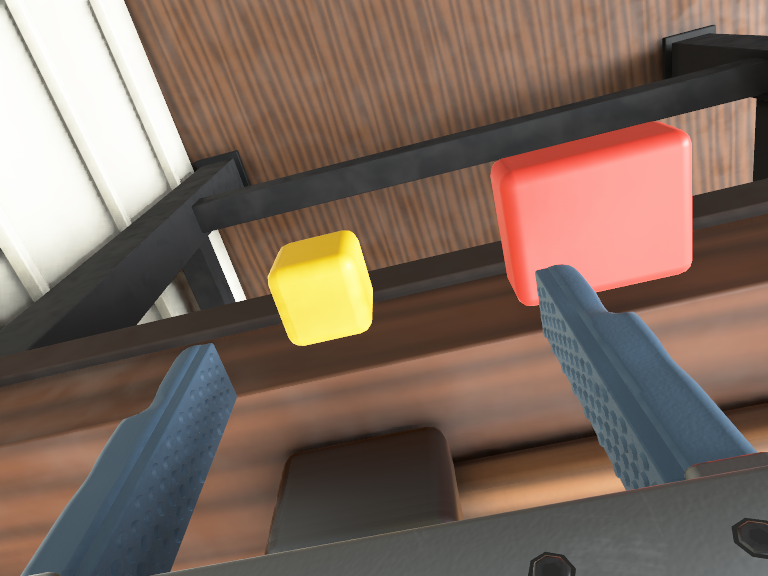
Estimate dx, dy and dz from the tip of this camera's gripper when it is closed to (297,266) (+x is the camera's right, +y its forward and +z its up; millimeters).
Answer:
(-26, 21, 21)

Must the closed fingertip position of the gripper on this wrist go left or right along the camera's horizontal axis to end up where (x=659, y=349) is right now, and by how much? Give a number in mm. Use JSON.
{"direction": "right", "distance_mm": 54}

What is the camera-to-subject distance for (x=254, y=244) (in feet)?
3.415

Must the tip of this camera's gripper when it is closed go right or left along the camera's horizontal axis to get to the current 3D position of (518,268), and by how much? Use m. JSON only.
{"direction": "right", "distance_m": 0.047}

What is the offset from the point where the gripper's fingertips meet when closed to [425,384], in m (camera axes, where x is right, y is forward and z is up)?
(0.020, 0.080, -0.028)

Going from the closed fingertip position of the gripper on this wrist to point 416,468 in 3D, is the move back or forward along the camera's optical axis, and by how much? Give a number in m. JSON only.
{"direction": "forward", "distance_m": 0.064}

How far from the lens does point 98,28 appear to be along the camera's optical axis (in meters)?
0.761

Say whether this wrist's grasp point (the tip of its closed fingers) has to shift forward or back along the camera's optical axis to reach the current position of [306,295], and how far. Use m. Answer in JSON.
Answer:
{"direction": "forward", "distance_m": 0.022}

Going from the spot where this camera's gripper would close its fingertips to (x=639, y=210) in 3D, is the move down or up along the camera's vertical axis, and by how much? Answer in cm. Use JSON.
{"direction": "up", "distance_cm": 3.8}

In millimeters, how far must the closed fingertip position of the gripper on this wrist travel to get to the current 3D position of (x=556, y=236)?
70

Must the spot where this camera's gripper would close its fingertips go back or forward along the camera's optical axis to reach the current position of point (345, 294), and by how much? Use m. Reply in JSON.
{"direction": "forward", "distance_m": 0.022}

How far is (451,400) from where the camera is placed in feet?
0.781

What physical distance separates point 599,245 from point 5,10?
681 mm

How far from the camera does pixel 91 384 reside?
0.280m

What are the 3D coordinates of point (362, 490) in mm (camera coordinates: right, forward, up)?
(-8, 214, -80)

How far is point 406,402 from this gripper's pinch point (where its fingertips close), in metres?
0.093

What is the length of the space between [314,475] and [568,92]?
2.869ft

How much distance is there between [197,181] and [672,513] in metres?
0.863

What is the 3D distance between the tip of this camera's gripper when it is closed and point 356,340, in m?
0.100

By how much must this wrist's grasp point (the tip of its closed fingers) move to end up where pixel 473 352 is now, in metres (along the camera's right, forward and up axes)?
(0.039, 0.073, -0.013)
